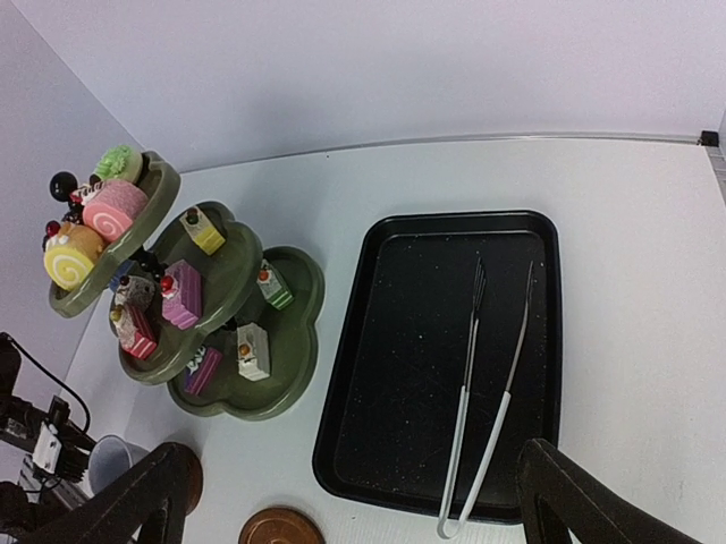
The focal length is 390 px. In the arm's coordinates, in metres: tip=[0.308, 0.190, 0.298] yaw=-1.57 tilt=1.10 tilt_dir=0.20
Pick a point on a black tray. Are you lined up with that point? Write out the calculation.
Black tray: pixel (381, 453)
Where the gripper would land if it went straight down: (468, 489)
Error right in the picture: about -0.087 m
Error up in the picture: about 0.047 m
Picture right, in the arm's axes = (cos(yaw), sin(yaw)) = (cos(-1.57), sin(-1.57)) = (0.001, -1.000)
Picture up, in the arm's axes = (-sin(yaw), cos(yaw)) = (1.000, 0.001)
Move = error right * picture right + error up * picture up = -0.087 * (0.001, -1.000) + 0.047 * (1.000, 0.001) = (0.047, 0.087) m
Goal = tip + move = (0.308, 0.190) + (0.047, 0.087) = (0.355, 0.277) m
Length of the move = sqrt(0.047^2 + 0.087^2) = 0.099 m
Lined up (within 0.02 m)? 0.099 >= 0.02, so no
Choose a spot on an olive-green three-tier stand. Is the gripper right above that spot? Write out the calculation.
Olive-green three-tier stand: pixel (230, 291)
Where the gripper would land if it went straight down: (468, 489)
Error right in the picture: about -0.184 m
Error up in the picture: about 0.184 m
Picture right, in the arm's axes = (cos(yaw), sin(yaw)) = (cos(-1.57), sin(-1.57)) = (0.001, -1.000)
Picture up, in the arm's axes = (-sin(yaw), cos(yaw)) = (1.000, 0.001)
Move = error right * picture right + error up * picture up = -0.184 * (0.001, -1.000) + 0.184 * (1.000, 0.001) = (0.184, 0.184) m
Goal = tip + move = (0.308, 0.190) + (0.184, 0.184) = (0.492, 0.374) m
Length of the move = sqrt(0.184^2 + 0.184^2) = 0.260 m
Lined up (within 0.02 m)? 0.260 >= 0.02, so no
